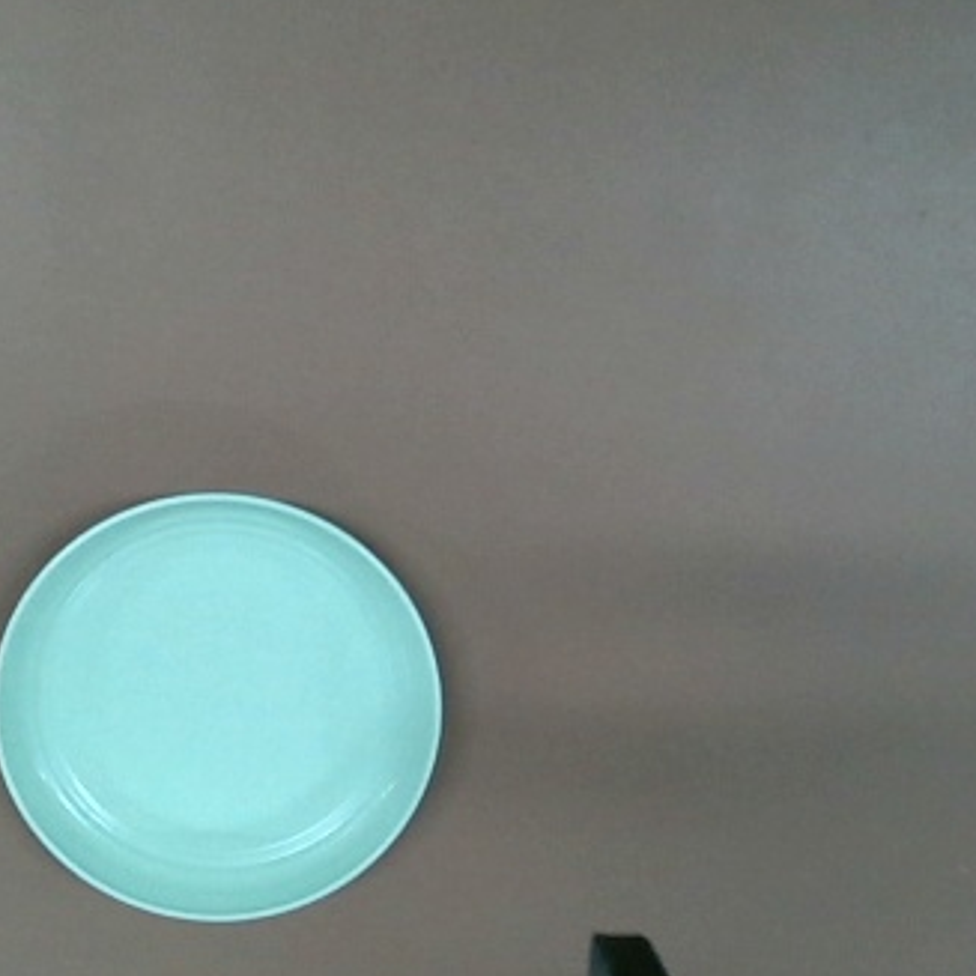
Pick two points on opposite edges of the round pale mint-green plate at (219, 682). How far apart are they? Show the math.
True size ≈ 19.9 cm
Opposite edges: (216, 493), (216, 920)
Apparent size = 920 − 493 = 427 px
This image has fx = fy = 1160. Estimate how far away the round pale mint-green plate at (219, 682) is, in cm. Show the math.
Depth = focal length × true size / apparent size = 1160 × 19.9 / 427 = 54.1 cm
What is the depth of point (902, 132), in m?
0.496
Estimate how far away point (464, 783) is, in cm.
54.6
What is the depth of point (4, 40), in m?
0.476
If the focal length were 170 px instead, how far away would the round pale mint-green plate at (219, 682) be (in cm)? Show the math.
Depth = focal length × true size / apparent size = 170 × 19.9 / 427 = 7.9 cm
